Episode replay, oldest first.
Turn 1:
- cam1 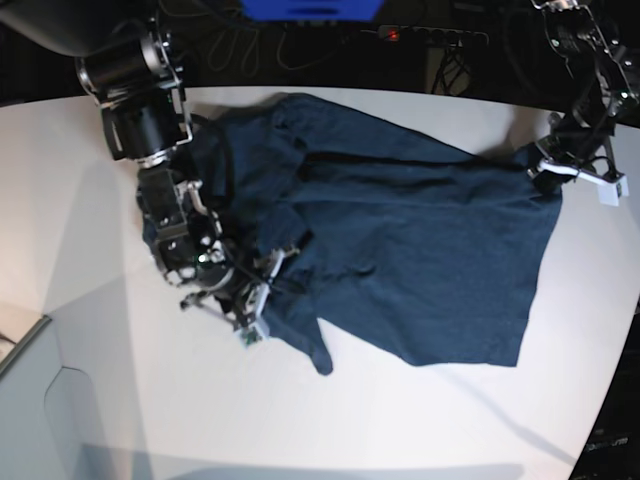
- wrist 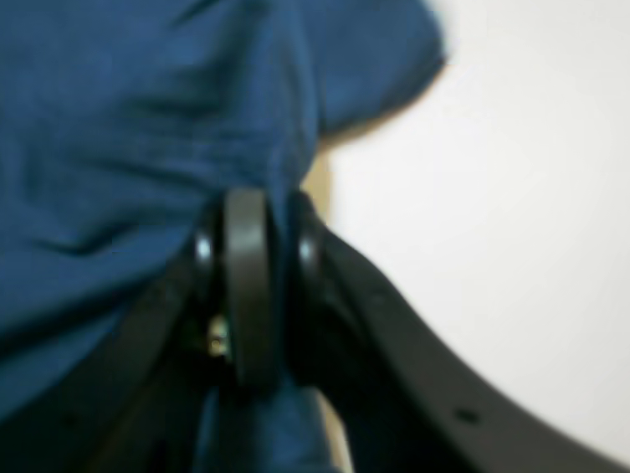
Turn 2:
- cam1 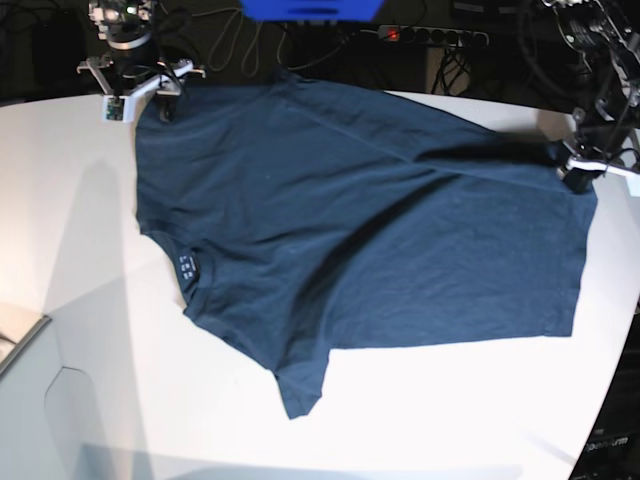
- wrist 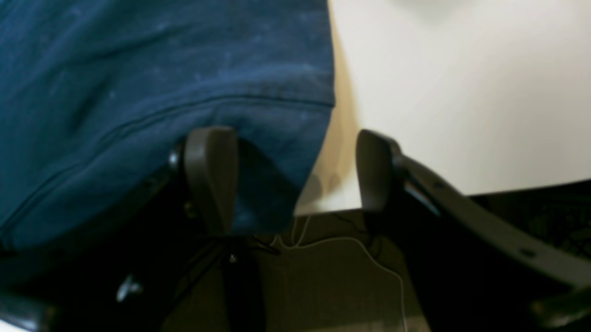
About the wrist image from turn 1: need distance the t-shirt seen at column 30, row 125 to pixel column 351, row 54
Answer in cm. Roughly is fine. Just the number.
10
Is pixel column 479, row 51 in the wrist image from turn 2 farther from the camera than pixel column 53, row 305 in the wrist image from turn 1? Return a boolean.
True
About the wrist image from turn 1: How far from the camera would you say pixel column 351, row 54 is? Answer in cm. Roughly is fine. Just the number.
14
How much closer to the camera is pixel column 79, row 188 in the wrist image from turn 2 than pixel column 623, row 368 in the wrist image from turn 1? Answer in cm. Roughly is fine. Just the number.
4
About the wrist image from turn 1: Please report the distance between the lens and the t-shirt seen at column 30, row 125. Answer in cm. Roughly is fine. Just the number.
13
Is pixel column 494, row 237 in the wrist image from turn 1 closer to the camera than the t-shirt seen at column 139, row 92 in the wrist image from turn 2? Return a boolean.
False
